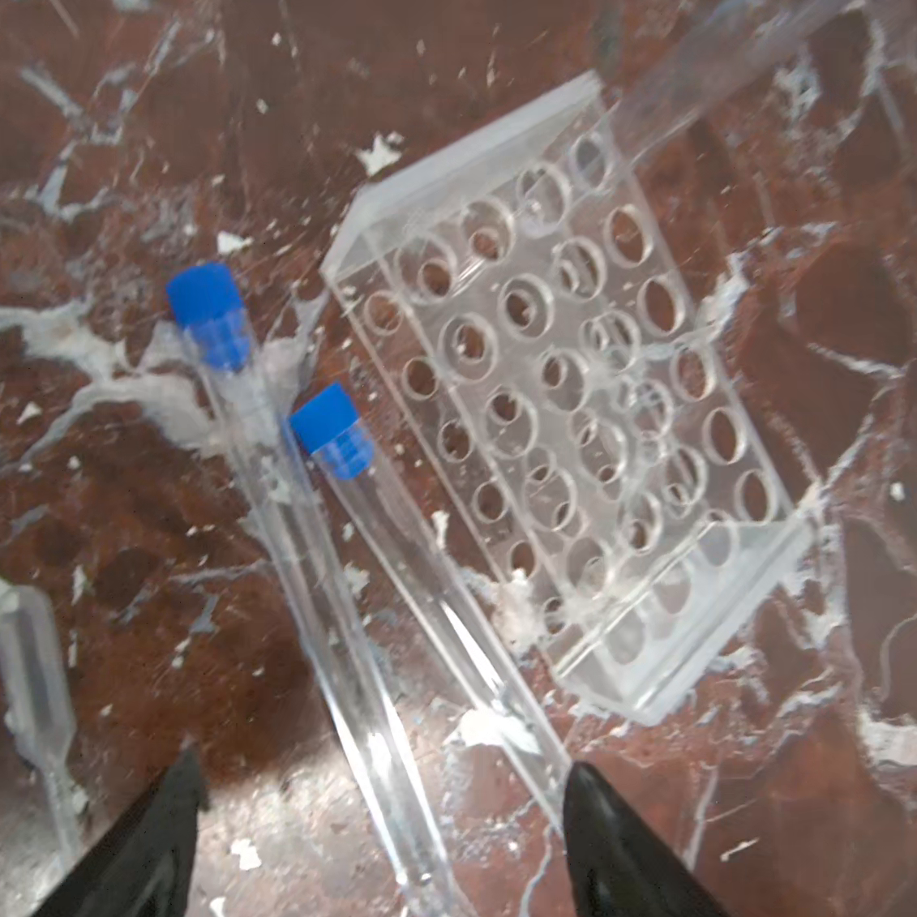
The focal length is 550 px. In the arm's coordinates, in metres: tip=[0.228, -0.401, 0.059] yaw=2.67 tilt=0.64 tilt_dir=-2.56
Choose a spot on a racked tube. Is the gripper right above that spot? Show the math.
Racked tube: pixel (206, 302)
Going straight down, the gripper lands at: (306, 712)
Gap right in the image ≈ -0.028 m
Gap up in the image ≈ 0.091 m
Image right, in the arm's axes = (cos(yaw), sin(yaw)) = (cos(2.67), sin(2.67)) = (-0.891, 0.454)
Image up, in the arm's axes = (-sin(yaw), cos(yaw)) = (-0.454, -0.891)
Move = gap right × image right + gap up × image up = -0.028 × (-0.891, 0.454) + 0.091 × (-0.454, -0.891) = (-0.016, -0.094) m
New position = tip + move = (0.228, -0.401) + (-0.016, -0.094) = (0.212, -0.495) m
Distance to move = √((-0.016)² + (-0.094)²) = 0.095 m
Lined up (within 0.02 m)? 0.095 ≥ 0.02, so no
